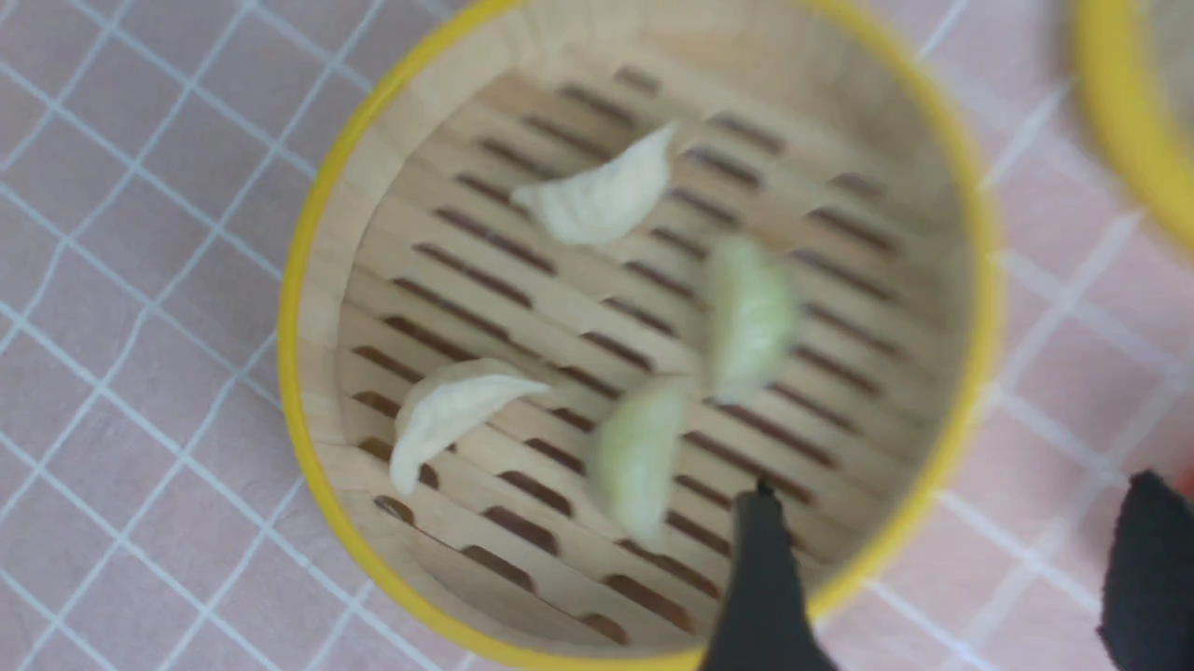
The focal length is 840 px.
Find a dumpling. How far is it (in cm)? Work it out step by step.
Location: (590, 206)
Opposite edges: (597, 169), (624, 234)
Span in pixels = √((624 - 597)² + (234 - 169)²) = 70 px
Real span ≈ 2.4 cm
Distance from the camera = focal length · real span / span in pixels = 840 · 2.4 / 70 = 28.8 cm
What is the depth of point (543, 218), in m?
0.288
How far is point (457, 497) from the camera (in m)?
0.292
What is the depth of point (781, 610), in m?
0.084
